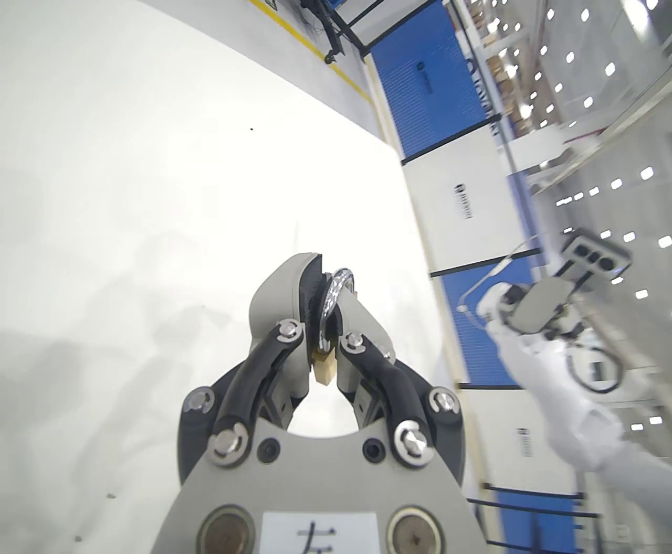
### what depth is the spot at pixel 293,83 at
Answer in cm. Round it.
167

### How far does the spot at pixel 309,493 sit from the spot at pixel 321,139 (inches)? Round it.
16

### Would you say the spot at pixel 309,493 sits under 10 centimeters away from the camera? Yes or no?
Yes.

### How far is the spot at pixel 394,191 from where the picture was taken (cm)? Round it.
62

